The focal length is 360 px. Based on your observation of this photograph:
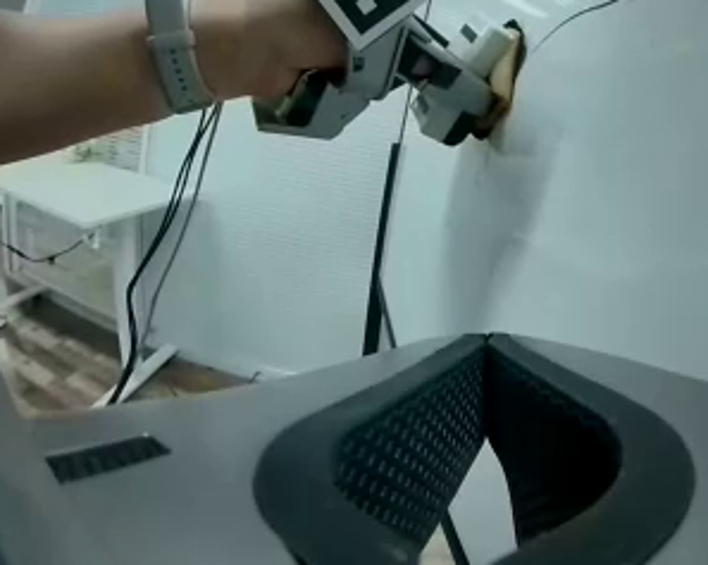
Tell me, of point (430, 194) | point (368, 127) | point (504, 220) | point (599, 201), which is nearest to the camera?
point (599, 201)

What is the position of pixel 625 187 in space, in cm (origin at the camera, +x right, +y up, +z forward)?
(11.1, 3.4, 11.8)

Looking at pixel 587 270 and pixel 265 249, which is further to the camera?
pixel 265 249

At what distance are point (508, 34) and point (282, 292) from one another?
140.3 centimetres

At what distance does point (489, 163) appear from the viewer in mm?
280

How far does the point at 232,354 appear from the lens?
67.05 inches

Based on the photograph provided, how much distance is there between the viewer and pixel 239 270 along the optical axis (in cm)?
156.6

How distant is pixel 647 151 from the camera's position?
10.3 centimetres

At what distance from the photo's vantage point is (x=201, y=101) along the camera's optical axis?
22.2 cm

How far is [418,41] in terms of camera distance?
20.4 cm

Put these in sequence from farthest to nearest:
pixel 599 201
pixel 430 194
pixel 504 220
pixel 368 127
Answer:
1. pixel 368 127
2. pixel 430 194
3. pixel 504 220
4. pixel 599 201

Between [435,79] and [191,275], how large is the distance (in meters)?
1.606

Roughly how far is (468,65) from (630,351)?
248 mm

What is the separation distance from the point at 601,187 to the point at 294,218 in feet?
4.499

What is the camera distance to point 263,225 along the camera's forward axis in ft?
4.879

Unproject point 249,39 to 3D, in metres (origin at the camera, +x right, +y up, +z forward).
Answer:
(-0.073, 0.134, 0.191)

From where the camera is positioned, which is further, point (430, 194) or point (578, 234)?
point (430, 194)

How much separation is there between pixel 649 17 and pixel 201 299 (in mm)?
1759

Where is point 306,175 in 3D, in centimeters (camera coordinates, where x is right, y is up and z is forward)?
(-19.3, 39.1, 139.2)

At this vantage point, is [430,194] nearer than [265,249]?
Yes

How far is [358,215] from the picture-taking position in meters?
1.403

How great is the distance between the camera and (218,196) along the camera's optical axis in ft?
4.953

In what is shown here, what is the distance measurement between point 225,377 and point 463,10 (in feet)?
5.476
